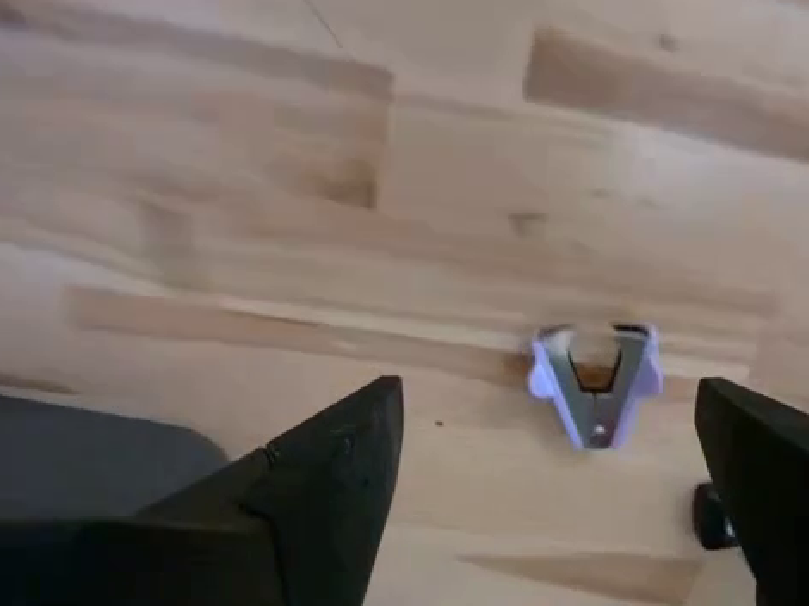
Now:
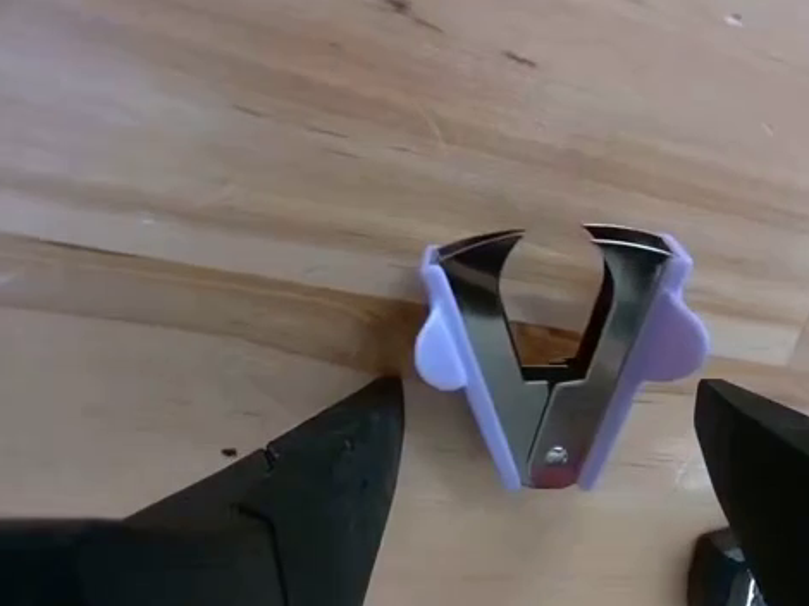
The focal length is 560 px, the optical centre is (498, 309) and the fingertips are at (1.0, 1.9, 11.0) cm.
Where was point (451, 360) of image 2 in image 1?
[545, 383]
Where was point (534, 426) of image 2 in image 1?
[587, 415]
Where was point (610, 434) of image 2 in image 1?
[626, 422]
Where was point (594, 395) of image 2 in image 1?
[616, 403]
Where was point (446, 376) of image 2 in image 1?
[543, 391]
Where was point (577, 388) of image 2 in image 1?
[607, 399]
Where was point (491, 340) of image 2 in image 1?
[565, 374]
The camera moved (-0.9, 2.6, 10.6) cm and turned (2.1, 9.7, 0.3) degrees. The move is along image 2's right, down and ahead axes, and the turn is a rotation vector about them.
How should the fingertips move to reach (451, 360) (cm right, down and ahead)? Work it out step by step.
Same point in image 1: (545, 383)
Lens distortion: small
With the camera's turn undone = (545, 383) rotated by (-2.1, -9.7, -0.3) degrees = (450, 404)
Parallax in y = 404 − 360 = 44 px
Pixels from centre = 404 − 309 = 95 px
Depth = (focal length × move down − pixels from centre × move ahead) ÷ parallax = (560 × 2.6 − 95 × 10.6) ÷ 44 = (1456 − 1007) ÷ 44 = 449 ÷ 44 = 10.2 cm
Right of the camera = (x − centre x) × depth ÷ focal length = (451 − 498) × 10.2 ÷ 560 = -0.9 cm
Down from the camera = (y − centre y) × depth ÷ focal length = (360 − 309) × 10.2 ÷ 560 = 0.9 cm
Offset = (right, down, depth) − fingertips = (-0.9, 0.9, 10.2) − (1.0, 1.9, 11.0) = (-1.9, -1.0, -0.8) cm
If I closed now, would that point be between the fingertips? maybe
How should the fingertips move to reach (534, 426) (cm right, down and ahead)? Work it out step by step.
Same point in image 1: (587, 415)
Lens distortion: small
With the camera's turn undone = (587, 415) rotated by (-2.1, -9.7, -0.3) degrees = (492, 435)
Parallax in x = 492 − 534 = -42 px
Pixels from centre = 492 − 498 = -6 px
Depth = (focal length × move right − pixels from centre × move ahead) ÷ parallax = (560 × (-0.9) − (-6) × 10.6) ÷ (-42) = (-504 − (-63.6)) ÷ (-42) = -440.4 ÷ (-42) = 10.5 cm
Right of the camera = (x − centre x) × depth ÷ focal length = (534 − 498) × 10.5 ÷ 560 = 0.7 cm
Down from the camera = (y − centre y) × depth ÷ focal length = (426 − 309) × 10.5 ÷ 560 = 2.2 cm
Offset = (right, down, depth) − fingertips = (0.7, 2.2, 10.5) − (1.0, 1.9, 11.0) = (-0.3, 0.3, -0.5) cm
If I closed now, would that point be between the fingertips? yes
